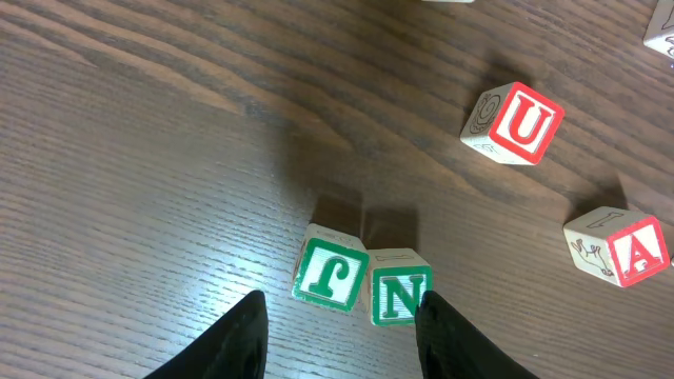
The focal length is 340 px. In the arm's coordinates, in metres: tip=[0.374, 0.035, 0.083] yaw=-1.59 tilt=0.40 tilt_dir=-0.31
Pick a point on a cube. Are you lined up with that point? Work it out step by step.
Cube: at (331, 266)
Going straight down, the gripper lands at: (320, 254)
Error right in the image ≈ 0.005 m
Error up in the image ≈ -0.006 m
Image right, in the arm's axes = (cos(yaw), sin(yaw)) = (cos(-1.59), sin(-1.59)) = (-0.019, -1.000)
Image up, in the arm's axes = (-sin(yaw), cos(yaw)) = (1.000, -0.019)
Move = error right × image right + error up × image up = 0.005 × (-0.019, -1.000) + (-0.006) × (1.000, -0.019) = (-0.006, -0.005) m
Goal = tip + move = (0.374, 0.035) + (-0.006, -0.005) = (0.368, 0.030) m
Distance to move = √((-0.006)² + (-0.005)²) = 0.008 m
Lined up (within 0.02 m)? 0.008 < 0.02, so yes
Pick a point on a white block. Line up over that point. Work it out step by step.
White block: at (656, 37)
Going straight down, the gripper lands at: (320, 254)
Error right in the image ≈ 0.186 m
Error up in the image ≈ 0.114 m
Image right, in the arm's axes = (cos(yaw), sin(yaw)) = (cos(-1.59), sin(-1.59)) = (-0.019, -1.000)
Image up, in the arm's axes = (-sin(yaw), cos(yaw)) = (1.000, -0.019)
Move = error right × image right + error up × image up = 0.186 × (-0.019, -1.000) + 0.114 × (1.000, -0.019) = (0.110, -0.188) m
Goal = tip + move = (0.374, 0.035) + (0.110, -0.188) = (0.484, -0.153) m
Distance to move = √(0.110² + (-0.188)²) = 0.218 m
Lined up to begin with (within 0.02 m)? 0.218 ≥ 0.02, so no
